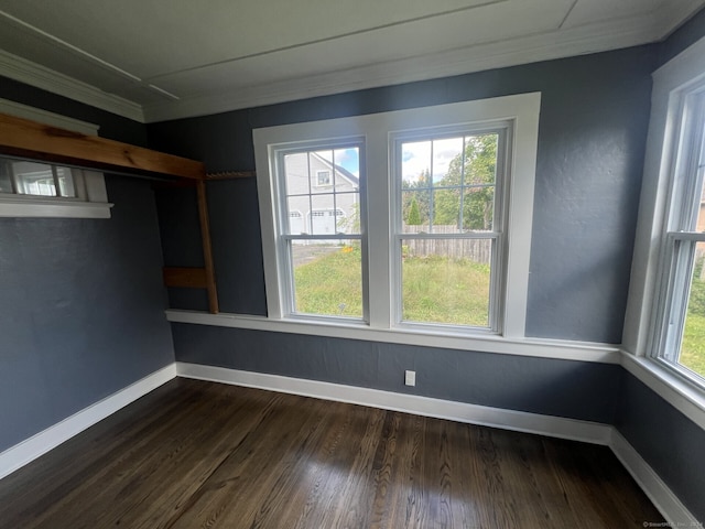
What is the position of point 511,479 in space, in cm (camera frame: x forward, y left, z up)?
(154, -88, -119)

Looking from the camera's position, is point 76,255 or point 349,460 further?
point 76,255

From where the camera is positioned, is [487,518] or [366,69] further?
[366,69]

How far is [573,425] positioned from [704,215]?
1372mm

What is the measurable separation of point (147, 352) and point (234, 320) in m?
0.85

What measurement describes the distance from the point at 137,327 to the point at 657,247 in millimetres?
3653

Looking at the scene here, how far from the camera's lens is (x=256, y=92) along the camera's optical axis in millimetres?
2070

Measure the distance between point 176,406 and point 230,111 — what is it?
2.42 m

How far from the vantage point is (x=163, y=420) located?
2.12 meters

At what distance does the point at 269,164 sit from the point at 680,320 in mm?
2641

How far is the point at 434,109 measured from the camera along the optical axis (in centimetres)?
176

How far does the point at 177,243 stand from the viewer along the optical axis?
8.32 ft

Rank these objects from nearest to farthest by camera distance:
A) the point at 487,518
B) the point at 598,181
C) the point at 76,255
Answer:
the point at 487,518, the point at 598,181, the point at 76,255

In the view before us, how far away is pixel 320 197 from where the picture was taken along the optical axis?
2168mm

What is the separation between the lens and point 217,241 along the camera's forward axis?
2400 mm

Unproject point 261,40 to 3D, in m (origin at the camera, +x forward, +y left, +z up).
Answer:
(1.53, 0.50, 1.23)

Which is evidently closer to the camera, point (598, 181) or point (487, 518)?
point (487, 518)

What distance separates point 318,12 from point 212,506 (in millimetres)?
2526

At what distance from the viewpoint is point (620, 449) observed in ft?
5.38

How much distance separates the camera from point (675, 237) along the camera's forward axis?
138cm

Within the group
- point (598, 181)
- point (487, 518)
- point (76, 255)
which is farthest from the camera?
point (76, 255)

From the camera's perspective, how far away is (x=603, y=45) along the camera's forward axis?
147 cm

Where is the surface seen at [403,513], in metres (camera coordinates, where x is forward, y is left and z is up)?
(1.39, -0.26, -1.24)
